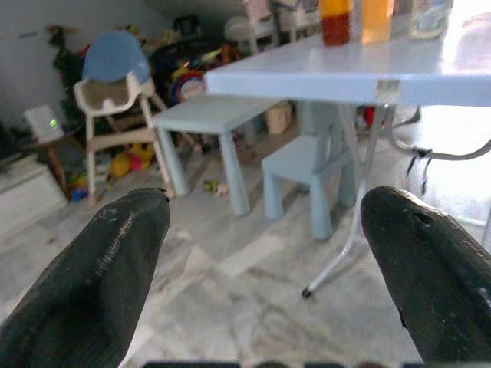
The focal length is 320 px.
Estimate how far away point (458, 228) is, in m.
0.072
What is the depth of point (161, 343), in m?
0.941
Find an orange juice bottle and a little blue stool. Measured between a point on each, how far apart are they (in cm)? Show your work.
Orange juice bottle: pixel (340, 27), depth ≈ 65.8 cm
Little blue stool: pixel (304, 168), depth ≈ 116.5 cm
Difference across the image ≈ 27.4 cm
Depth difference = 116.5 − 65.8 = 50.7 cm
Distance = √(difference across the image² + depth difference²) = √(27.4² + 50.7²) = 57.6 cm
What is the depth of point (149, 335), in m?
0.971
